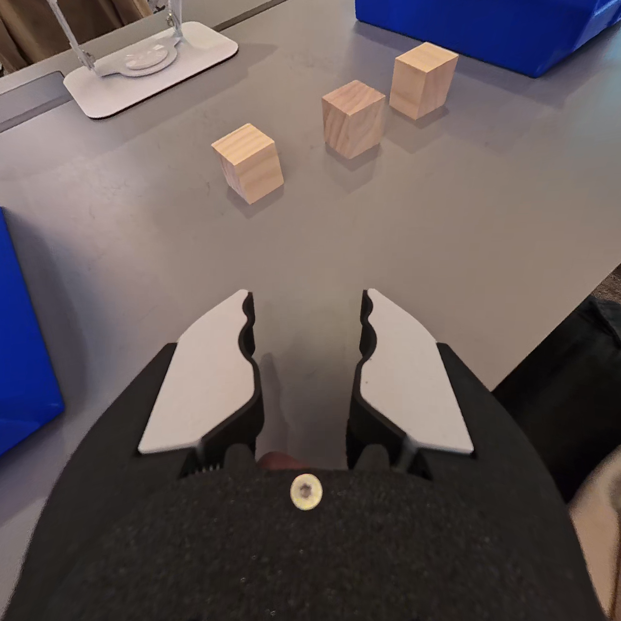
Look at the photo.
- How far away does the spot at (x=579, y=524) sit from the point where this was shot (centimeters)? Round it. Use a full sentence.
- The spot at (x=579, y=524) lies at roughly 20cm from the camera.
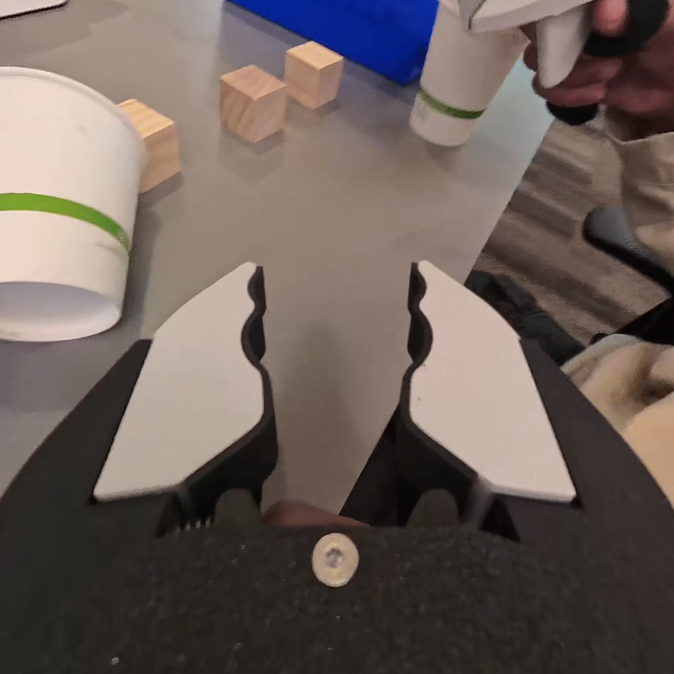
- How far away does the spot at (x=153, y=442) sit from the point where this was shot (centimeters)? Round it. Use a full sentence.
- The spot at (x=153, y=442) lies at roughly 7cm from the camera.
